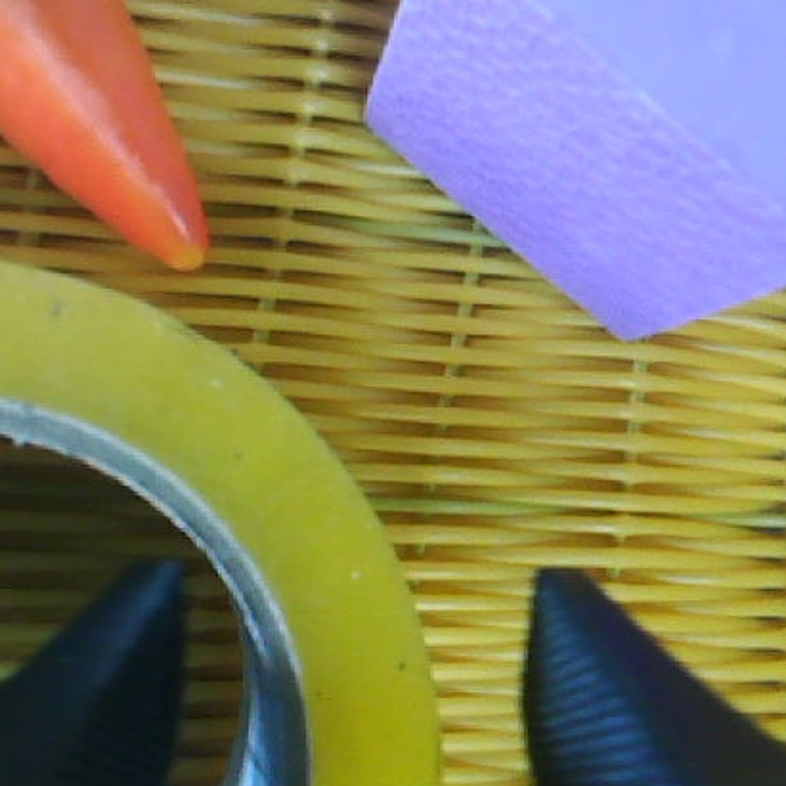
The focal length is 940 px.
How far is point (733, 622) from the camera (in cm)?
16.9
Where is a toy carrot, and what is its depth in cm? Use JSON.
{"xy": [39, 44], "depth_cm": 12.6}
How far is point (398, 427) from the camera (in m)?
0.158
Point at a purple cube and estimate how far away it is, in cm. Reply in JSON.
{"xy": [683, 138], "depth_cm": 10.7}
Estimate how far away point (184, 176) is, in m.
0.137
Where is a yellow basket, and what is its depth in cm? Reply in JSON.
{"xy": [748, 469], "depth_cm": 17.1}
